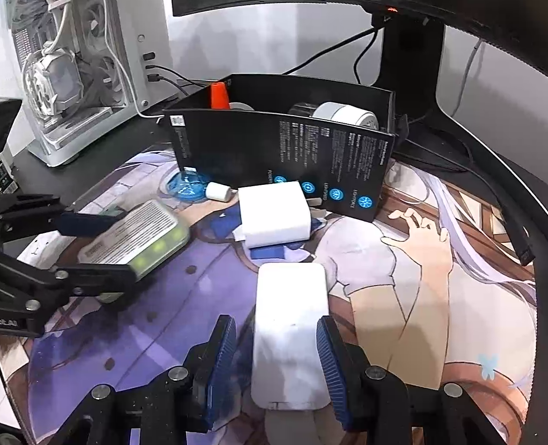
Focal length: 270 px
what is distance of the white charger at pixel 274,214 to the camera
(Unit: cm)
approximately 16.3 cm

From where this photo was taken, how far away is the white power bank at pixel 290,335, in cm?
approximately 12.6 cm

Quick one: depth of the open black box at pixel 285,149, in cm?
approximately 17.9 cm

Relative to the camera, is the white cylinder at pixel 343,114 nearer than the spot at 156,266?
no

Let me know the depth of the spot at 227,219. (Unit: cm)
approximately 19.9 cm

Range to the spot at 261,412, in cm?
approximately 10.3 cm

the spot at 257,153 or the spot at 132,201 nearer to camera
the spot at 257,153

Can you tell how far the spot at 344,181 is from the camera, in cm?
approximately 17.6 cm

